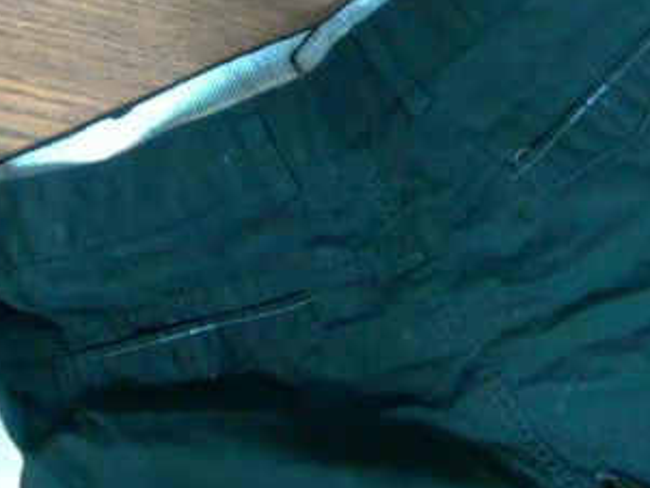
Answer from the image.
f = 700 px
(1) Measure the surface at (623, 22) to the surface at (594, 163), straight line. A rough figure will do. Say it as you would aloud.
Solution: seven centimetres
(2) Give the depth of the waistband seen at (197, 100) relative to the camera. A rough figure will do. Say it as you would aloud.
Solution: thirty-four centimetres
(3) How far is the surface at (484, 366) from me, looking through this camera? A rough figure will do. Say it as you would aloud.
Solution: thirty-six centimetres
(4) How far is the waistband seen at (197, 100) located from the surface at (497, 115)? A rough figure will do. Say it as you would aloud.
Solution: fifteen centimetres
(5) what is distance between the surface at (143, 195) and the surface at (586, 247)
A rough figure will do. Say it as you would aloud.
Solution: twenty-two centimetres
(6) Say how far the surface at (335, 141) is from the surface at (484, 366). A rough figure will do. Say it as you would aloud.
Solution: thirteen centimetres
(7) Let me know the depth of the surface at (594, 163). A rough figure will do. Say it as you would aloud.
Solution: thirty-six centimetres
